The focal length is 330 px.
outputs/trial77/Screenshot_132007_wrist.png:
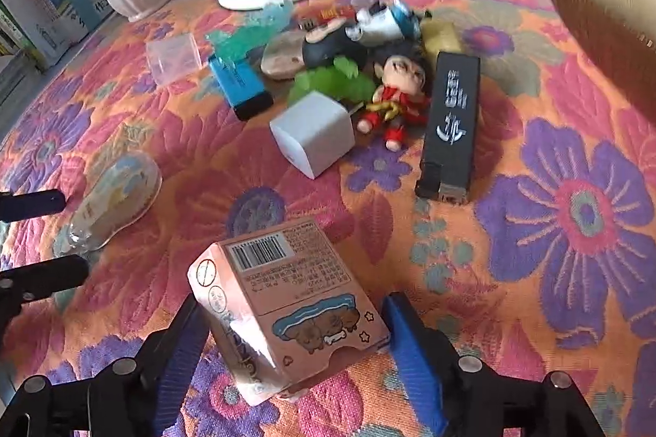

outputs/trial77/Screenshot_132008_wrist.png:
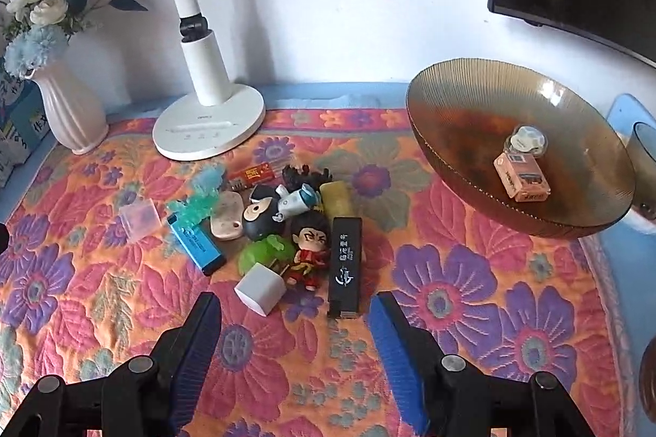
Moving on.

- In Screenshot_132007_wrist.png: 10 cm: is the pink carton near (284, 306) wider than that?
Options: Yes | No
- No
